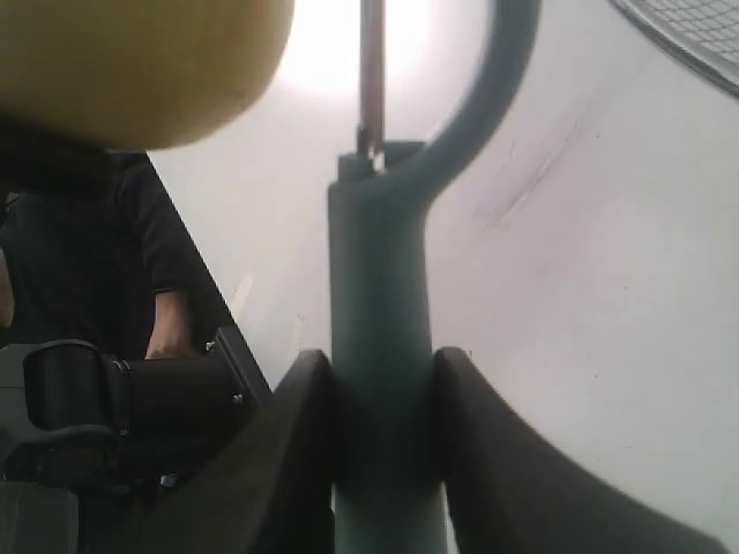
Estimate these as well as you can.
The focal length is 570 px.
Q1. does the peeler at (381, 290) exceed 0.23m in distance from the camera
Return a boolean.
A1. False

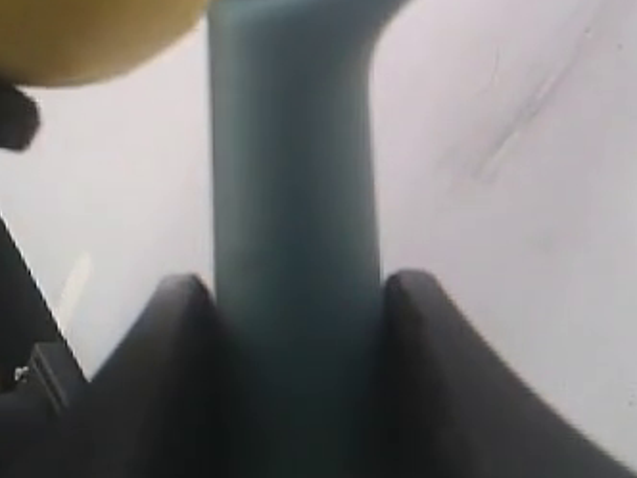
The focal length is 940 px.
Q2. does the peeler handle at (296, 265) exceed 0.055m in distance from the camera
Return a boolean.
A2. True

